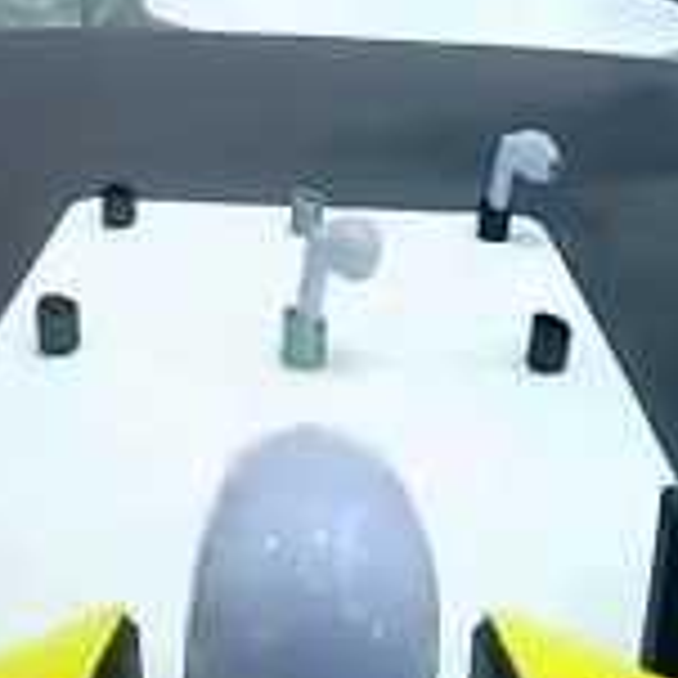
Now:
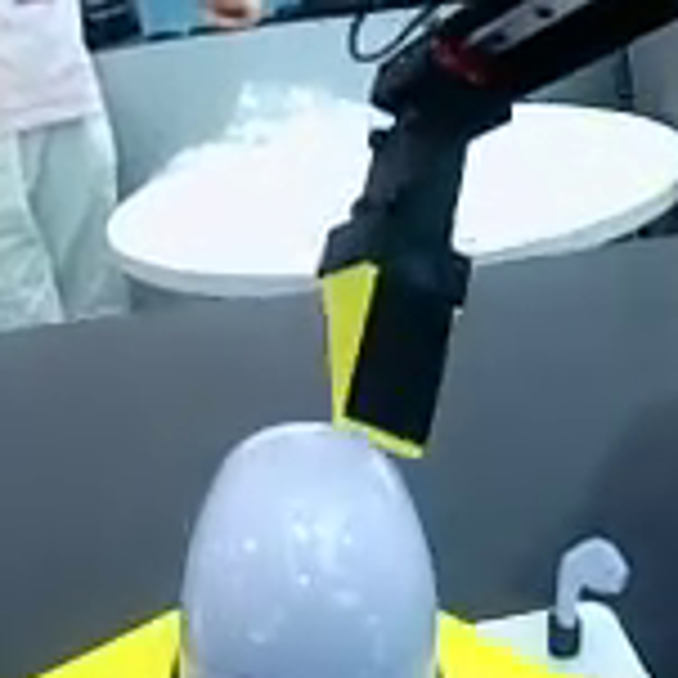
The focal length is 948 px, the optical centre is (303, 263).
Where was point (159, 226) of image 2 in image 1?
[194, 2]
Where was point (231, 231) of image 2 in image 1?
[261, 8]
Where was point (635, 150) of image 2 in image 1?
[659, 18]
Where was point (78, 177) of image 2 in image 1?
out of view
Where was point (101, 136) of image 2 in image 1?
out of view
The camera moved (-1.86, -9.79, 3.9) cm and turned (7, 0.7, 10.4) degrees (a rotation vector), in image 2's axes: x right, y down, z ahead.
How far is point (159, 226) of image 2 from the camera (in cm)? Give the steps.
Match in image 1: (194, 2)
Lens distortion: too large to triangulate
Depth by eye ~ 97.6 cm
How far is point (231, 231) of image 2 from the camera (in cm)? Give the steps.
Match in image 1: (261, 8)
Lens distortion: too large to triangulate
Depth by eye ~ 91.4 cm
